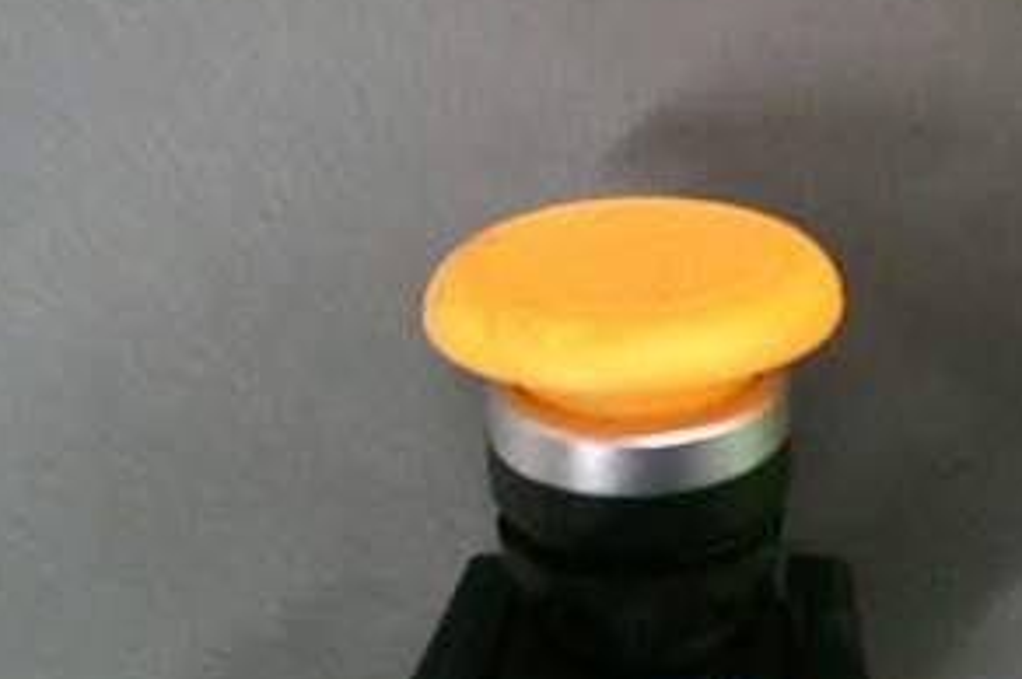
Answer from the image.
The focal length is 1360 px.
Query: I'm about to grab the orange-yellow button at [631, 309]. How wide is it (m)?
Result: 0.038 m
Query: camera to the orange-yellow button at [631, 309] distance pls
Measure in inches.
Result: 4.8 in
